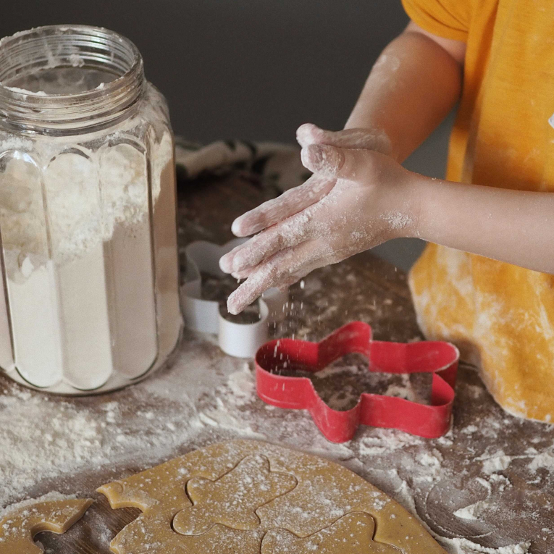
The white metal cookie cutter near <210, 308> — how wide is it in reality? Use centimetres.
The real-world width of the white metal cookie cutter near <210, 308> is close to 7.8 cm.
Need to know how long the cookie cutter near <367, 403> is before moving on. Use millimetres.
A ruler laid along the cookie cutter near <367, 403> would read about 118 mm.
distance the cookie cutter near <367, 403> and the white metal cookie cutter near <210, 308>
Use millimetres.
In the real scene, the cookie cutter near <367, 403> and the white metal cookie cutter near <210, 308> are separated by 129 mm, point to point.
